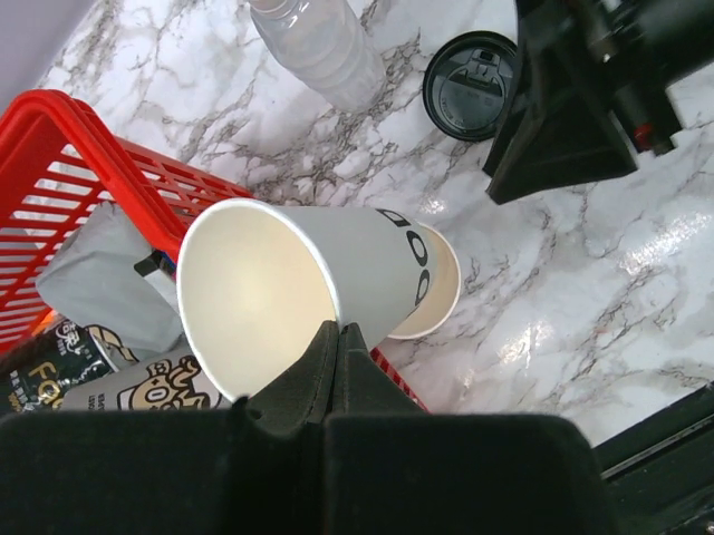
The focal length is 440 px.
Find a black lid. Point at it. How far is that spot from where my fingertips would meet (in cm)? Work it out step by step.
Where the fingertips would meet: pixel (341, 328), depth ≈ 14.9 cm
Black lid: pixel (470, 73), depth ≈ 39.5 cm
Forward = object depth − fingertip depth = 39.5 − 14.9 = 24.6 cm
Right of the fingertips ≈ 10.7 cm
Down from the fingertips ≈ -20.1 cm
Distance = √(forward² + right² + down²) = √(24.6² + 10.7² + (-20.1)²) = 33.5 cm
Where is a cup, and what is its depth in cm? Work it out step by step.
Position in the image: (266, 272)
Opposite edges: (182, 319), (421, 226)
Span in pixels = √((421 − 182)² + (319 − 226)²) = 256 px
Actual span ≈ 12.7 cm
Distance = focal length × actual span ÷ span in pixels = 440 × 12.7 ÷ 256 = 21.8 cm
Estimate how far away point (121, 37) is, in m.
0.49
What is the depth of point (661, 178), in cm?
38.0
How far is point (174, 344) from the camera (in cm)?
31.5
